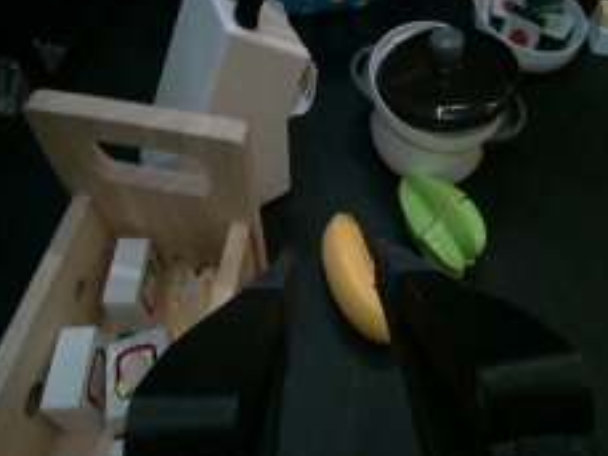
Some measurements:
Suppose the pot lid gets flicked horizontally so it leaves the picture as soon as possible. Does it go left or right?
right
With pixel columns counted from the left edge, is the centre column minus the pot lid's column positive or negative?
negative
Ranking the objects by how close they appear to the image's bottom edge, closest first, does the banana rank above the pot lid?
yes
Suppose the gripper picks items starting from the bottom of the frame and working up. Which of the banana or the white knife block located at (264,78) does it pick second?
the white knife block
